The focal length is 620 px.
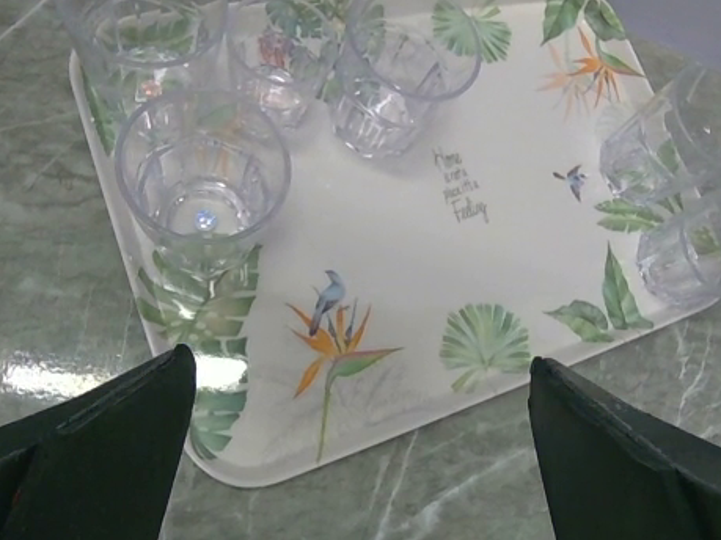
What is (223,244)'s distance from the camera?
386 millimetres

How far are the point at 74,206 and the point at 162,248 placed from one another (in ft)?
0.187

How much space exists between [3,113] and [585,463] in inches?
15.52

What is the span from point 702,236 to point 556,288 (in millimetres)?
157

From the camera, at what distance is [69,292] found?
0.358m

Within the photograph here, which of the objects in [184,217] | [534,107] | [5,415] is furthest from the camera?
[534,107]

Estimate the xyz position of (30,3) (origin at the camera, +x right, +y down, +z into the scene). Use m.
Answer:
(-0.210, -0.170, 0.404)

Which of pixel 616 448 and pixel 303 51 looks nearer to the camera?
pixel 616 448

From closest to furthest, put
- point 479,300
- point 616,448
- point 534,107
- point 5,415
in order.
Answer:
point 616,448, point 5,415, point 479,300, point 534,107

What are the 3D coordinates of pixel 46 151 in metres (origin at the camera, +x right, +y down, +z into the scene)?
(-0.189, -0.071, 0.378)

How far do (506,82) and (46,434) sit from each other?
0.468m

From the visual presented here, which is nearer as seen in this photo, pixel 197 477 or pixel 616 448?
pixel 616 448

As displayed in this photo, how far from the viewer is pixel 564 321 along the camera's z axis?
0.444 meters

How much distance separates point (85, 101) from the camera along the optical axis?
389 millimetres

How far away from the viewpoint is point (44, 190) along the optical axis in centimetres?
37.2

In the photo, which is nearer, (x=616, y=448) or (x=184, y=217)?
(x=616, y=448)

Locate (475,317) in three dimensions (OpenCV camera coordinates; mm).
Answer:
(79, 33, 422)

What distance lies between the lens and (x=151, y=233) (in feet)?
1.215

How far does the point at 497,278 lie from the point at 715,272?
0.669 ft

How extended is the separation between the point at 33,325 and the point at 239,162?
15.6cm

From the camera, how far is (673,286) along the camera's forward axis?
48.1 centimetres

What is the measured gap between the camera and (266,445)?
0.360 metres

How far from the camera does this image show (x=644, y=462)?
8.1 centimetres
